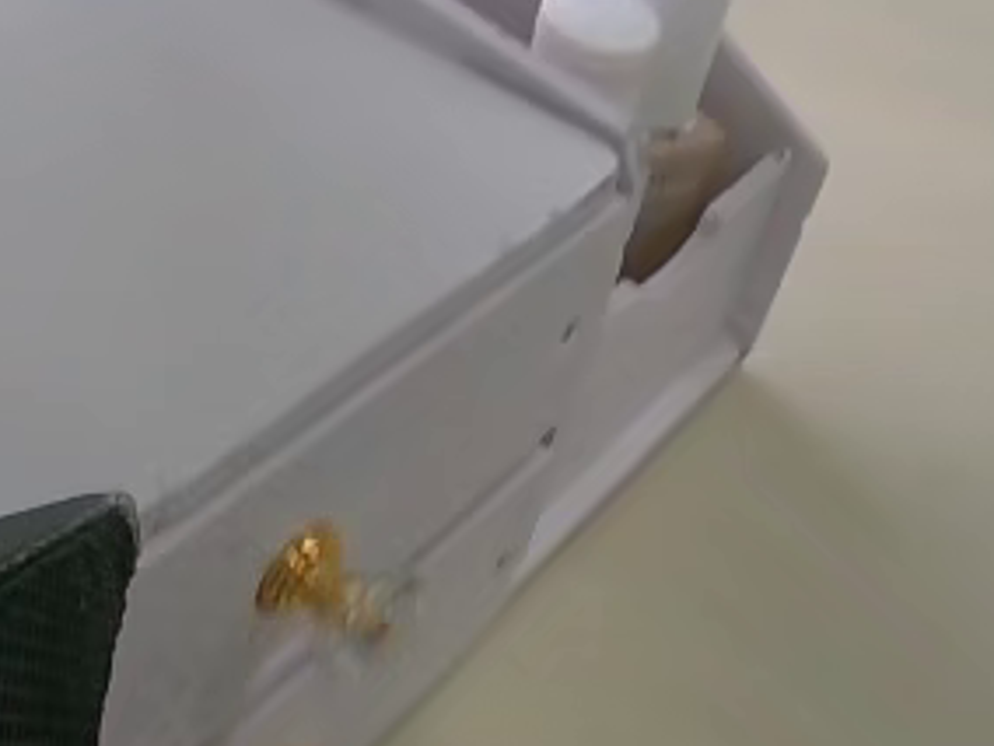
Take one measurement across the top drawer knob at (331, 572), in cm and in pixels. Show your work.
True span: about 1.2 cm
Endpoints: (320, 621), (341, 536)
Apparent span = sqrt((341 - 320)^2 + (621 - 536)^2) = 88 px
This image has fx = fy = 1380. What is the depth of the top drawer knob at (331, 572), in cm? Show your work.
Depth = focal length * true span / apparent span = 1380 * 1.2 / 88 = 18.8 cm
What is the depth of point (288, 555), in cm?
17.0
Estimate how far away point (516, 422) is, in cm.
21.7
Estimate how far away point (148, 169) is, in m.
0.187
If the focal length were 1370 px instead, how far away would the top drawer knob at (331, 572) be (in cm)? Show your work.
Depth = focal length * true span / apparent span = 1370 * 1.2 / 88 = 18.7 cm
